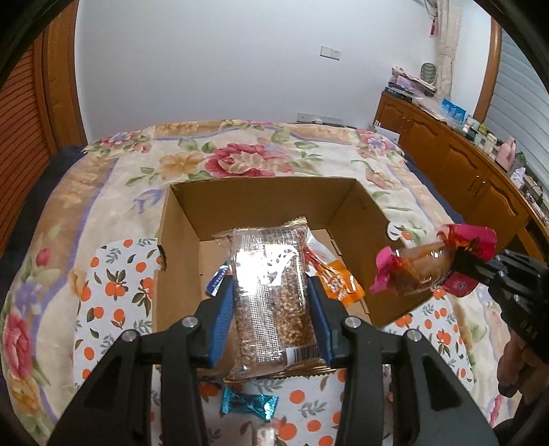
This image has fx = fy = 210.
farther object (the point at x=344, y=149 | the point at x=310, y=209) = the point at x=344, y=149
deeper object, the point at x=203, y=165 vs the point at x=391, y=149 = the point at x=391, y=149
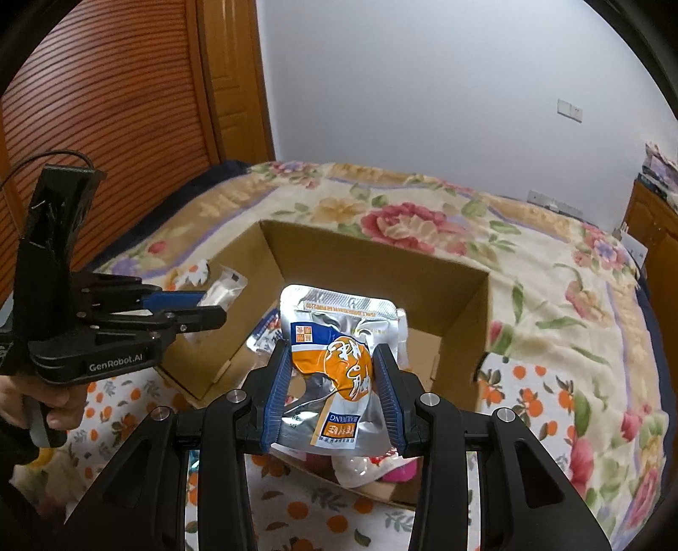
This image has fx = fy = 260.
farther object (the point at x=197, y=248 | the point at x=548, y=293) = the point at x=197, y=248
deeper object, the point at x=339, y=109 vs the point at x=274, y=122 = the point at x=274, y=122
